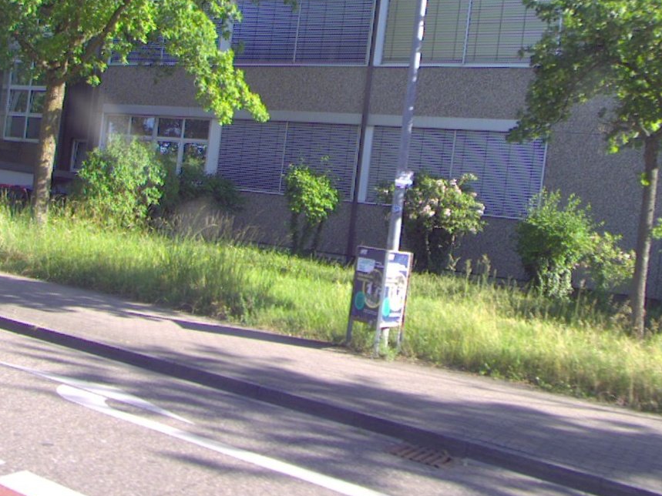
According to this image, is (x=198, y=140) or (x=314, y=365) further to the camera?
(x=198, y=140)

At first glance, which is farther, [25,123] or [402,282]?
[25,123]

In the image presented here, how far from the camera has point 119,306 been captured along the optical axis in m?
10.7

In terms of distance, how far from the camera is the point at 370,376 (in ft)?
26.7

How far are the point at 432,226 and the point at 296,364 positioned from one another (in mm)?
9838

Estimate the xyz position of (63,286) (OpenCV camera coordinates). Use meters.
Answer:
(-4.38, 0.60, 12.21)

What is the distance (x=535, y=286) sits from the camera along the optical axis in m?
17.2

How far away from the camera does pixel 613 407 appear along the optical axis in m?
8.14

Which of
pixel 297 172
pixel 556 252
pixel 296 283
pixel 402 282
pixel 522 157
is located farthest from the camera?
pixel 522 157

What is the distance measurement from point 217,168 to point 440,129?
7.45 meters

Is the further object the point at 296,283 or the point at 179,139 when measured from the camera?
the point at 179,139

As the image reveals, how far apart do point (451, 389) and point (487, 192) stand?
12821mm

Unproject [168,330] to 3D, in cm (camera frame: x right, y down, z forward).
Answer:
(-203, 98, 937)

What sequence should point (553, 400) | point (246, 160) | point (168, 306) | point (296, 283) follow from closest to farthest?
1. point (553, 400)
2. point (168, 306)
3. point (296, 283)
4. point (246, 160)

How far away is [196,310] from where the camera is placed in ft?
36.1

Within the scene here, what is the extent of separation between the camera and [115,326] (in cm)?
919

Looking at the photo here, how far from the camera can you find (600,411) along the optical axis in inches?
309

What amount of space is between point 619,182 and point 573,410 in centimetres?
1220

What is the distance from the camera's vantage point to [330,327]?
33.8 feet

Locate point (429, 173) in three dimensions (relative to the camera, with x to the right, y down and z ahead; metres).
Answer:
(2.31, -1.69, 18.12)

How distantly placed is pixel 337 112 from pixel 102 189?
296 inches

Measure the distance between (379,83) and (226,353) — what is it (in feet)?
47.7

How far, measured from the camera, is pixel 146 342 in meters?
8.42
